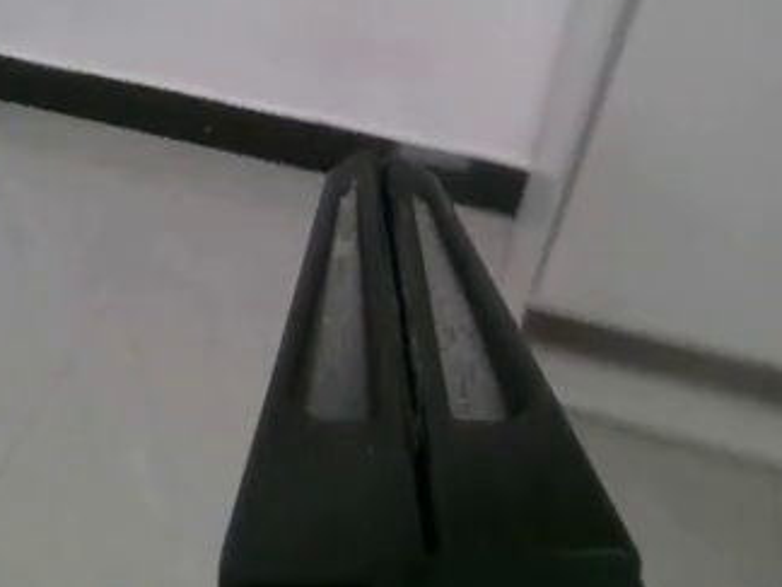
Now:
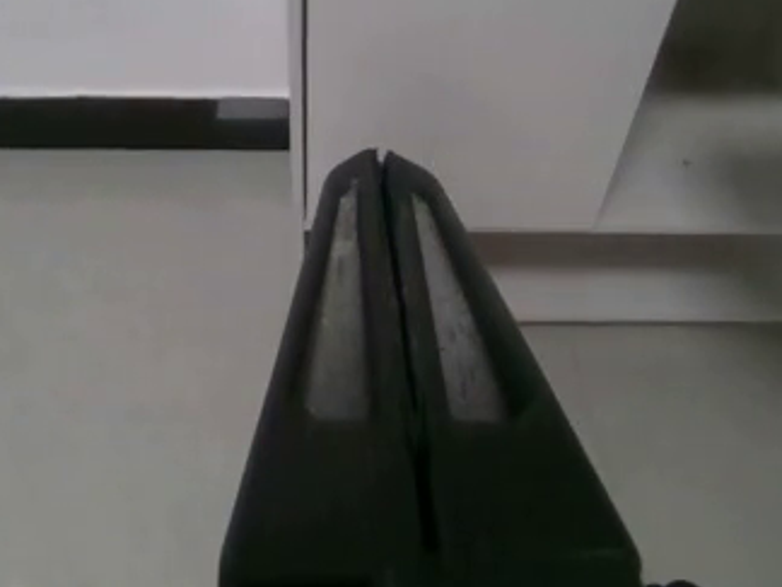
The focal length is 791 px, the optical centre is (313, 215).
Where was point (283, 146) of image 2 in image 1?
[506, 212]
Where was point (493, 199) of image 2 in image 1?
[725, 322]
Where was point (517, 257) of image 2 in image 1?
[735, 385]
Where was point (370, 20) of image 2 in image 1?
[662, 125]
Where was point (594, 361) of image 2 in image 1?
out of view
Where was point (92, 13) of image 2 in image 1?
[357, 49]
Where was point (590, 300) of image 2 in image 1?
out of view
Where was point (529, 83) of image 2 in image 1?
out of view
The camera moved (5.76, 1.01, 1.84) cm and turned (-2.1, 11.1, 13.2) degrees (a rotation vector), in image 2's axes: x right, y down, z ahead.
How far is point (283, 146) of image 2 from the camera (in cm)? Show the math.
Same point in image 1: (506, 212)
Lens distortion: small
Without the rotation = (506, 212) rotated by (2.1, -11.1, -13.2) degrees = (342, 158)
Parallax in x = 342 - 283 = 59 px
Pixels from centre = 342 - 313 = 29 px
Depth = (focal length · move right - pixels from centre · move ahead) / parallax = (791 · 5.76 - 29 · 1.84) / 59 = (4556.16 - 53.36) / 59 = 4502.8 / 59 = 76.3 cm
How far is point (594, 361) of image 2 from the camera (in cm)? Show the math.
Same point in image 1: out of view, so can't triangulate
Depth ≈ 63.1 cm
